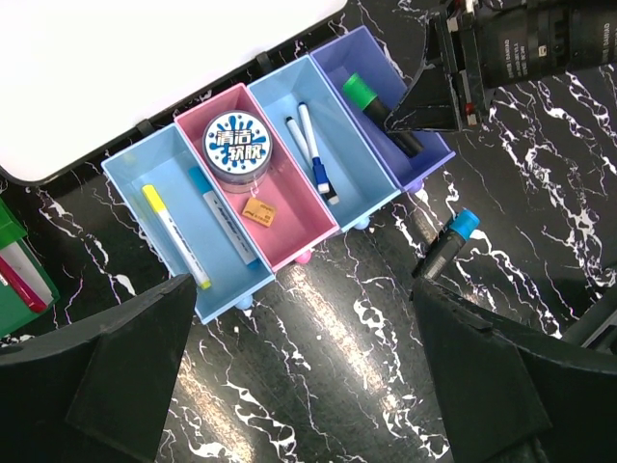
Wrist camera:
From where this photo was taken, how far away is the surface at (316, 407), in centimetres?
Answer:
Approx. 40.6cm
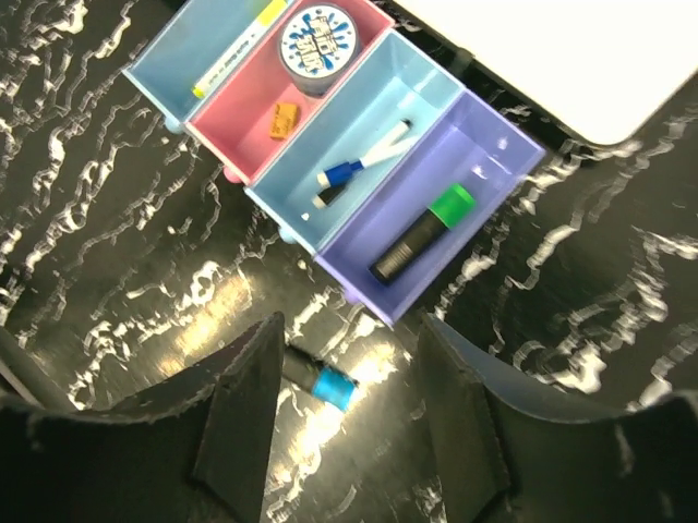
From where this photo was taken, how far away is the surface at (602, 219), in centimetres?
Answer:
Approx. 36.0cm
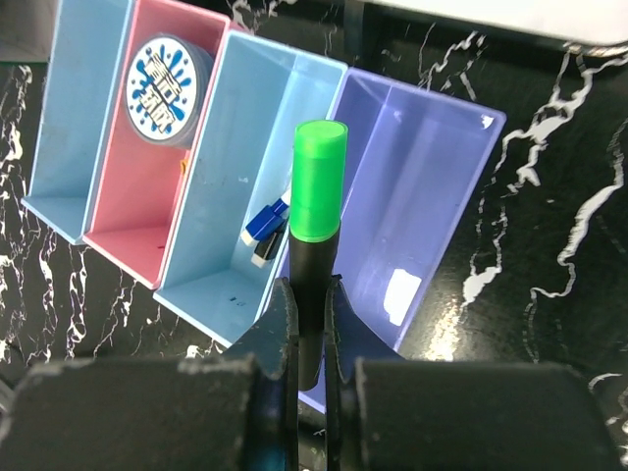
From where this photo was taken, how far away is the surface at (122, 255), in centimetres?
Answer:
Approx. 26.1cm
